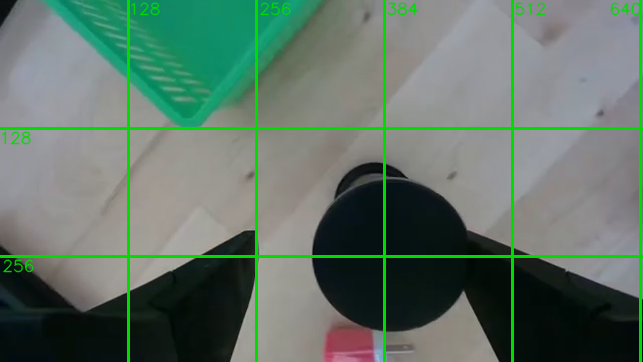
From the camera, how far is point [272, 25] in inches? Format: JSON {"estimate_in": 5.1}
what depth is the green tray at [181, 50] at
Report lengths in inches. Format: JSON {"estimate_in": 7.4}
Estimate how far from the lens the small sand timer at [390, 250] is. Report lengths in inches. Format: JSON {"estimate_in": 3.6}
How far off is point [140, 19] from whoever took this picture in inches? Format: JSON {"estimate_in": 7.4}
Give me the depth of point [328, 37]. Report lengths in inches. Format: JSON {"estimate_in": 7.1}
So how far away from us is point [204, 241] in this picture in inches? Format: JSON {"estimate_in": 8.0}
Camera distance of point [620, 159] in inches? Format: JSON {"estimate_in": 6.9}
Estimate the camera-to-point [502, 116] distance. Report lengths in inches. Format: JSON {"estimate_in": 7.0}
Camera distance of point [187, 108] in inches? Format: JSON {"estimate_in": 5.8}
